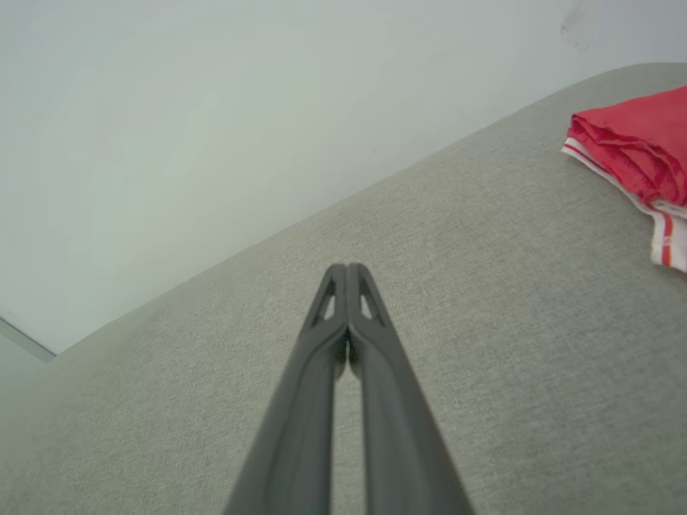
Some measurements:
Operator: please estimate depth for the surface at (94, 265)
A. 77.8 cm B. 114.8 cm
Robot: A. 77.8 cm
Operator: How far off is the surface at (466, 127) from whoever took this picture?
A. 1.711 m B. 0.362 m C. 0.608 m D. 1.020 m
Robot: C. 0.608 m
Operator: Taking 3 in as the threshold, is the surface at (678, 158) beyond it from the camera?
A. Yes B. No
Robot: A. Yes
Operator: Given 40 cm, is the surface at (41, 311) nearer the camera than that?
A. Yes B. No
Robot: B. No
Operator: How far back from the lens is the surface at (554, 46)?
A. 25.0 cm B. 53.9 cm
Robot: B. 53.9 cm
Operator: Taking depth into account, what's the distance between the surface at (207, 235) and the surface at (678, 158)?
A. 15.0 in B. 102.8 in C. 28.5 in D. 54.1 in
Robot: C. 28.5 in
